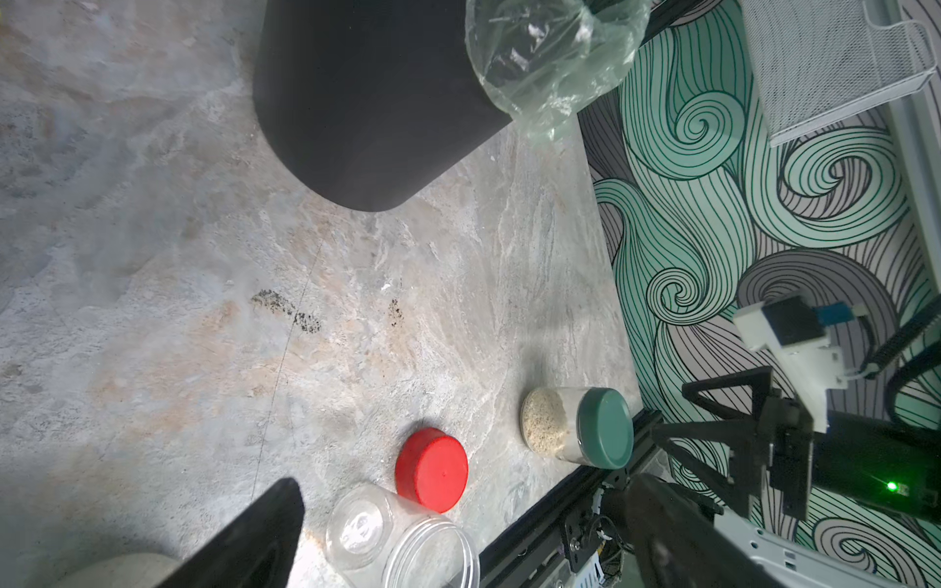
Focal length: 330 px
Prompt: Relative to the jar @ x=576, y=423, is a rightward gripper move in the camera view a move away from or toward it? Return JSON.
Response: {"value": "toward"}

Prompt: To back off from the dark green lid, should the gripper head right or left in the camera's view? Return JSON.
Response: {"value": "left"}

